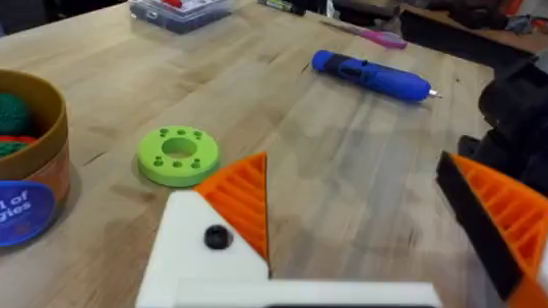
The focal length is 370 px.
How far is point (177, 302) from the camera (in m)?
0.122
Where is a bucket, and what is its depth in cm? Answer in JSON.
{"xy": [5, 168], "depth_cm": 24.6}
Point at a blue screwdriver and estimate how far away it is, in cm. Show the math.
Position in the image: (371, 74)
Edge pixels: (314, 56), (431, 95)
Apparent span = √((431 - 314)² + (95 - 56)²) = 123 px
Physical span ≈ 21.0 cm
Depth = focal length × physical span / apparent span = 370 × 21.0 / 123 = 63.2 cm
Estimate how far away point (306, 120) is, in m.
0.534
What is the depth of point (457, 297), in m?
0.336
